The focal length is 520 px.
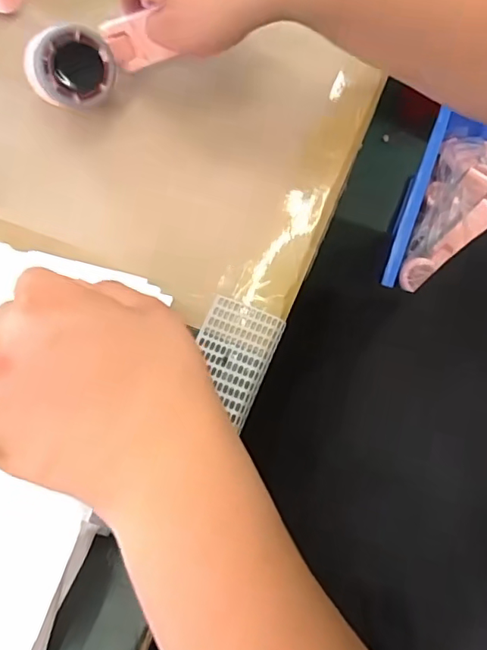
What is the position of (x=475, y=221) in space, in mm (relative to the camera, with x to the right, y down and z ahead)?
(311, -141, 675)

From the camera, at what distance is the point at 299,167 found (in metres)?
0.416

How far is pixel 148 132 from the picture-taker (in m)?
0.429

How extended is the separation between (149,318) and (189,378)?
34 mm

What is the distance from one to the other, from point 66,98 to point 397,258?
0.506 meters

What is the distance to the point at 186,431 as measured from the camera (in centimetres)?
22.6

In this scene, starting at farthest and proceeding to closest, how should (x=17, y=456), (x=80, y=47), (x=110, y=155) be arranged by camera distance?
(x=110, y=155) > (x=80, y=47) > (x=17, y=456)

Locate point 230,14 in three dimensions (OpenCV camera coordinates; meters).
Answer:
(-0.008, -0.210, 0.334)

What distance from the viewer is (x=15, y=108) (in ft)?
1.425

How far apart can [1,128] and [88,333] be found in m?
0.299

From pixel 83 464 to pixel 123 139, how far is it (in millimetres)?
296

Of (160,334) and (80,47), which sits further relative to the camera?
(80,47)

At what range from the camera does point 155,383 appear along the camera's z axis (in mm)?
226

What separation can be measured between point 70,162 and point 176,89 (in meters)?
0.109

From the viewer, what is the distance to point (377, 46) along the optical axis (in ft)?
1.161

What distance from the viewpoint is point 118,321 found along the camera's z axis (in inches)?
8.96

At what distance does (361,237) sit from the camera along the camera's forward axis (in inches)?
47.27

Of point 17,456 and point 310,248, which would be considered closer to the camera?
point 17,456

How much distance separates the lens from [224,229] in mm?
416

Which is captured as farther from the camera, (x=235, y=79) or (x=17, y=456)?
(x=235, y=79)

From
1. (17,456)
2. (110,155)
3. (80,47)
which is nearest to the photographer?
(17,456)

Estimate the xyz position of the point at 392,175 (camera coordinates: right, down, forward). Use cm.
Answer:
(36.9, -37.3, 124.2)
